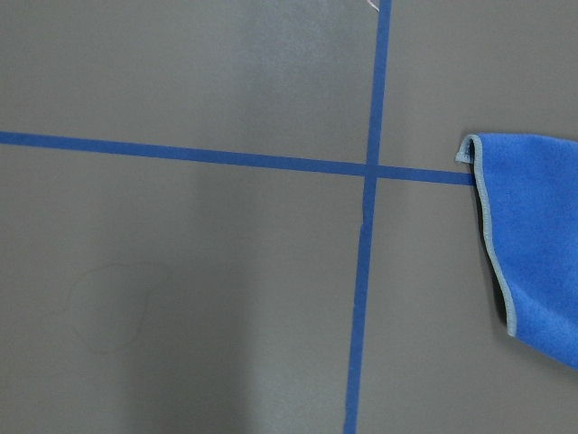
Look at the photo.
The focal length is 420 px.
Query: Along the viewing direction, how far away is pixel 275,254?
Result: about 33.4 cm
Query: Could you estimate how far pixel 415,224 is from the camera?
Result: about 33.9 cm
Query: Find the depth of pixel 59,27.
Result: about 34.2 cm
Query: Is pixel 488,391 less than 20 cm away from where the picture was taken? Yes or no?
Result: no
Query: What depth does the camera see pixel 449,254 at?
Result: about 33.9 cm
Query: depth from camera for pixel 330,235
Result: about 33.7 cm
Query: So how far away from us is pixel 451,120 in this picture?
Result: about 34.6 cm
